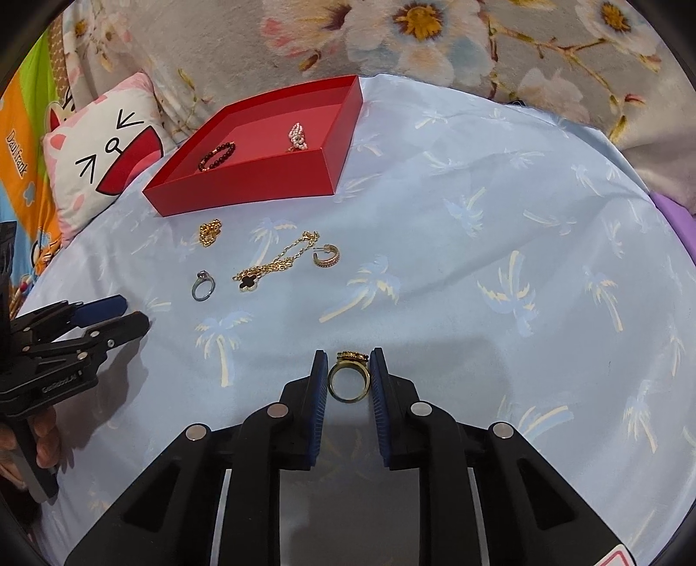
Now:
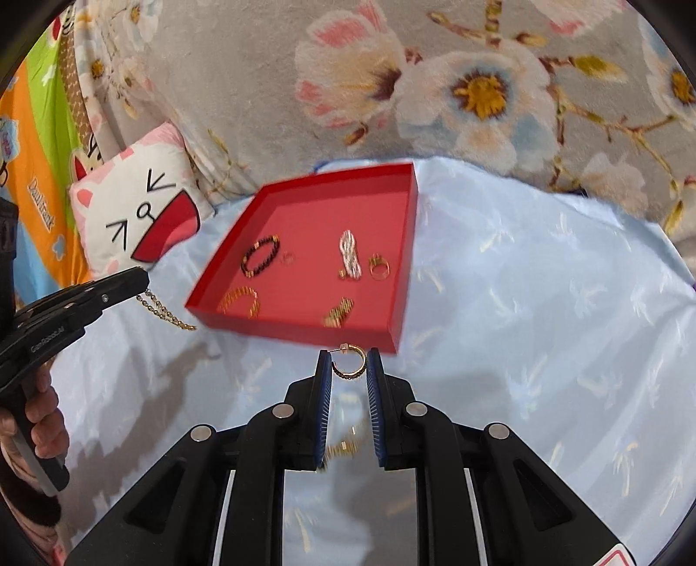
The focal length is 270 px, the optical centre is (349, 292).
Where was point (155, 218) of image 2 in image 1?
[122, 151]
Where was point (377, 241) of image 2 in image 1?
[322, 131]
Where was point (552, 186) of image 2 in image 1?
[491, 99]
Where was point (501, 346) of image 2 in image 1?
[436, 183]
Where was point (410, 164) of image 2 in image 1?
[353, 77]
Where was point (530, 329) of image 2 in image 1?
[465, 173]
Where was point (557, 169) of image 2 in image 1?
[494, 83]
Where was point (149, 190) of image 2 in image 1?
[118, 127]
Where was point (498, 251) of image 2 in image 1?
[432, 128]
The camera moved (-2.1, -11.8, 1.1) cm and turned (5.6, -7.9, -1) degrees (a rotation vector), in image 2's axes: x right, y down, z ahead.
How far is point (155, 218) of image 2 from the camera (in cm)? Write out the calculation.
In image 1: (122, 151)
Lens distortion: too large to triangulate
Estimated depth ≈ 45.0 cm
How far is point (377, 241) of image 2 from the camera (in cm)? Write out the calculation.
In image 1: (322, 131)
Lens distortion: too large to triangulate
Estimated depth ≈ 31.3 cm
